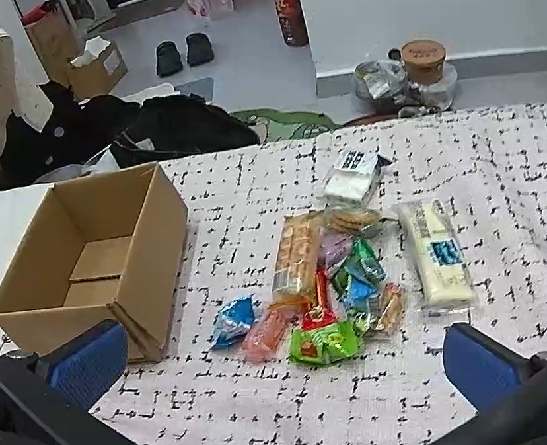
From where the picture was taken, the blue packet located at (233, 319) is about 45.2 cm away.
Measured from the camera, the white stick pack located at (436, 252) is 43.0 cm away.
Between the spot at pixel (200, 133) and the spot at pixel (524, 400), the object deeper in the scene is the spot at pixel (200, 133).
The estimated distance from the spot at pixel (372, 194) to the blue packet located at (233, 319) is 21.2 cm.
